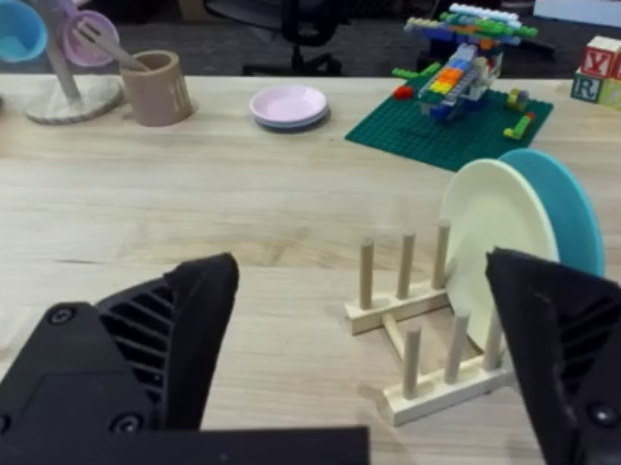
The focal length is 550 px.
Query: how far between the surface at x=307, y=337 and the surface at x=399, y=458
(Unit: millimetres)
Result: 98 millimetres
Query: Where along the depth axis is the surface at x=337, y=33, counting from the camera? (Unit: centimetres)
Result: 268.0 centimetres
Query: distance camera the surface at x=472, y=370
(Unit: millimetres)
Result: 310 millimetres
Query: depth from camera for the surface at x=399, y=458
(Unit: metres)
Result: 0.292 metres
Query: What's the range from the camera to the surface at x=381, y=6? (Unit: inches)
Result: 107.7 inches
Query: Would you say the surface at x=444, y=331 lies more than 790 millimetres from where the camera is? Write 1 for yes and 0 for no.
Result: 0
